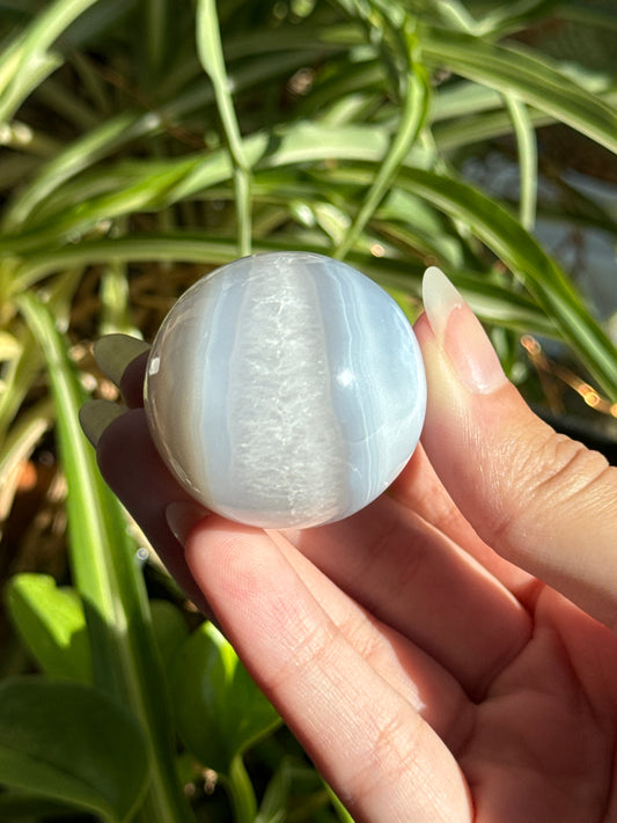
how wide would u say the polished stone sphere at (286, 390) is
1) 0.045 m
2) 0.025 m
1

